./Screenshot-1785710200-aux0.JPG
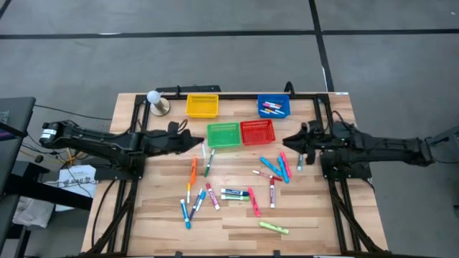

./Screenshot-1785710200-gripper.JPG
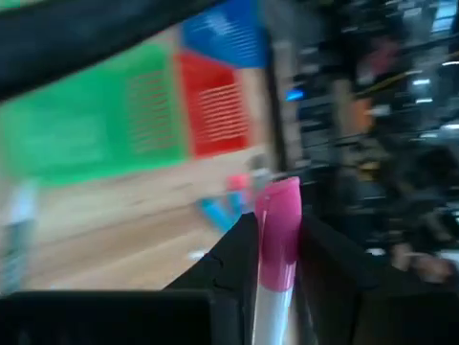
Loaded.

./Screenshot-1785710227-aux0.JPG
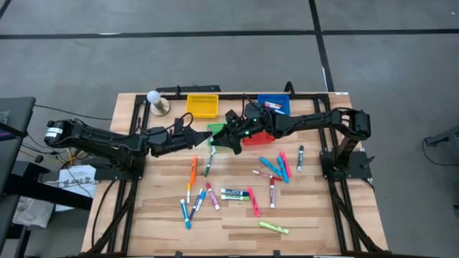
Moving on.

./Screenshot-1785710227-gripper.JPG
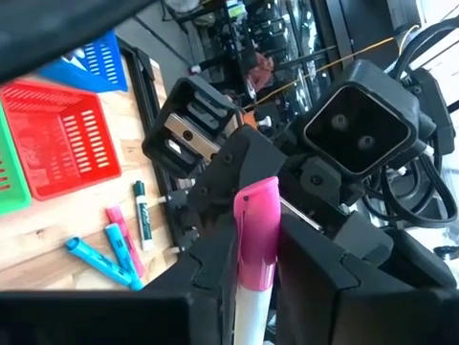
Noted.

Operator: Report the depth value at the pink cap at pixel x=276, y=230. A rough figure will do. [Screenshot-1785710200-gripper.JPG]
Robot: 4 inches
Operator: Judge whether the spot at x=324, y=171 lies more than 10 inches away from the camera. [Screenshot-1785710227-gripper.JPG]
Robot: No
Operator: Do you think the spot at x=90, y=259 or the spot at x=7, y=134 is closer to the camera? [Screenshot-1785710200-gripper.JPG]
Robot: The spot at x=7, y=134
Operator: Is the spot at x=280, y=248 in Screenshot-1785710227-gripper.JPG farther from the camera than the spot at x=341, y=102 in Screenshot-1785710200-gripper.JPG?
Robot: No
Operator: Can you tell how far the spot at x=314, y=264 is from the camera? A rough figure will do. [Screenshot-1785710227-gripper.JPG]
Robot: 3 inches
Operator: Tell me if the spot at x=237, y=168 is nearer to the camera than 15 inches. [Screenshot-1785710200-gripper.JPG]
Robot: No
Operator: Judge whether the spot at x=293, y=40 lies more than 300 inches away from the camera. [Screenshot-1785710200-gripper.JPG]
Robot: No
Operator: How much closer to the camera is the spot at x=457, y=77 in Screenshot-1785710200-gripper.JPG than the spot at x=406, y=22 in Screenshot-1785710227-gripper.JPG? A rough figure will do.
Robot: 20 inches
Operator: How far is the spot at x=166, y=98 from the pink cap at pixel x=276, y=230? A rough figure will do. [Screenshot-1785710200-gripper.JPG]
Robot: 10 inches
